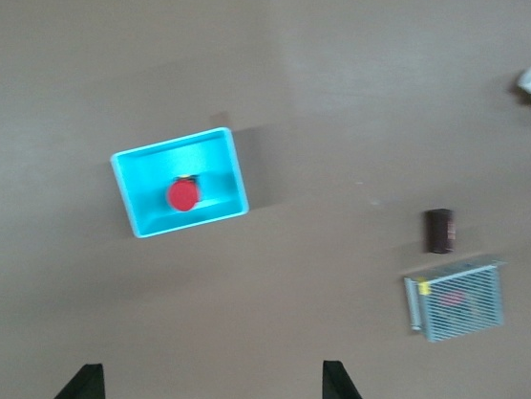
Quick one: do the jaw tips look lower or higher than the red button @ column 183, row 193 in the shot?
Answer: Lower
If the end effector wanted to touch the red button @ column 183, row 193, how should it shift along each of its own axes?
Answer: 5.6 centimetres to the left, then 8.2 centimetres up, then 28.9 centimetres forward
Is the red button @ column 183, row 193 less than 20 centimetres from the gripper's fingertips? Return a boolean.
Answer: False
